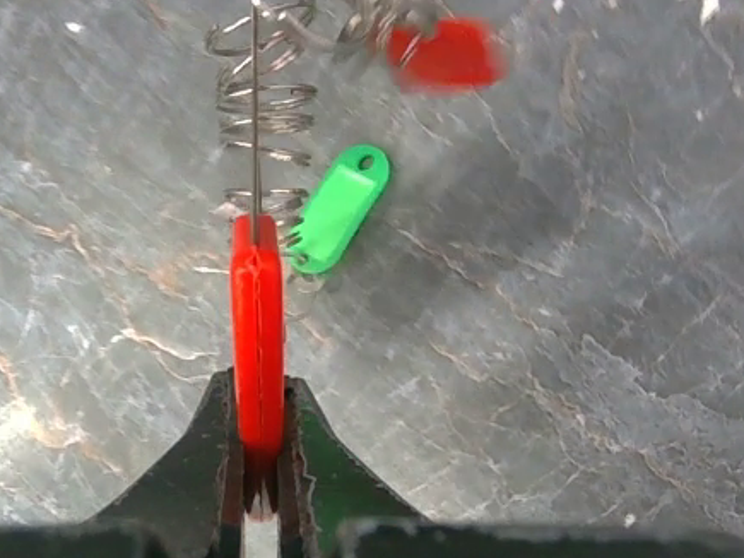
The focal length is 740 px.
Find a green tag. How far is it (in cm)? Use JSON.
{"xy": [344, 197], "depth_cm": 24.8}
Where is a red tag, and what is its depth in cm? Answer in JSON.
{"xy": [455, 64], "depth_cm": 24.2}
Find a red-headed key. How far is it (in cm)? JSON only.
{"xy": [259, 331], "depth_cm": 9.8}
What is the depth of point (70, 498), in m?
0.31
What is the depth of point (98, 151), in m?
0.29
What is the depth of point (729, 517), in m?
0.22
